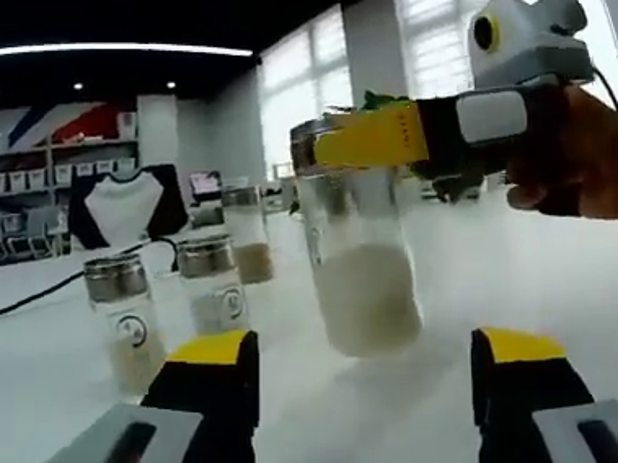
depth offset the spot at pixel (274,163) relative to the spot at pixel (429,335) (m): 4.0
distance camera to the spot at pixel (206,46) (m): 3.5
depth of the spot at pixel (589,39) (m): 1.4
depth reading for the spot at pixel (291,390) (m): 0.2
